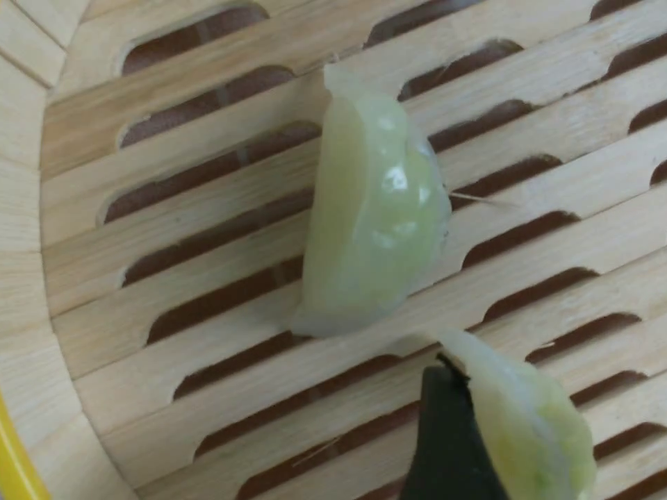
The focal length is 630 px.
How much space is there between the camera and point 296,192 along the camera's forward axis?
0.152 m

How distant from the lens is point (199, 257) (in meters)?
0.150

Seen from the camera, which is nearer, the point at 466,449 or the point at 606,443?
the point at 466,449

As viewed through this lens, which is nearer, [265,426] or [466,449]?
[466,449]

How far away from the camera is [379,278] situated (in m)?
0.137

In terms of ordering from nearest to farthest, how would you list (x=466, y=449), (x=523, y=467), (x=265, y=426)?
1. (x=466, y=449)
2. (x=523, y=467)
3. (x=265, y=426)

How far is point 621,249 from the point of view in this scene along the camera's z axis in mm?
158

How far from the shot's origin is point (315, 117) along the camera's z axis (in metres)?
0.151

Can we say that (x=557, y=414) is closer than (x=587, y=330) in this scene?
Yes

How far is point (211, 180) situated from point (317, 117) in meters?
0.030

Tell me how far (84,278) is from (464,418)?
9.6 cm

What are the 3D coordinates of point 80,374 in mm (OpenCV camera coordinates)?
(-59, 29, 147)

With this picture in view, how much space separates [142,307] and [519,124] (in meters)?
0.101

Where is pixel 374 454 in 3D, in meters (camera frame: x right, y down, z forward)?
(0.010, 0.051, 0.155)

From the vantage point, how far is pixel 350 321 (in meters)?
0.143

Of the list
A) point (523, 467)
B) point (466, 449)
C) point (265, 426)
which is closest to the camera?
point (466, 449)

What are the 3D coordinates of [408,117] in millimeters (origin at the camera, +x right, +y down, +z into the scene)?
(18, -32, 152)

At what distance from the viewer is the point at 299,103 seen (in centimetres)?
15.0

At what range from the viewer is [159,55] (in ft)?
0.495

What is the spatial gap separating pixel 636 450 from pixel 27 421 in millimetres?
143

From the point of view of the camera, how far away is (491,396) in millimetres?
133

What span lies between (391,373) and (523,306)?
0.037 meters

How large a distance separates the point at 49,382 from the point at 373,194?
81 mm
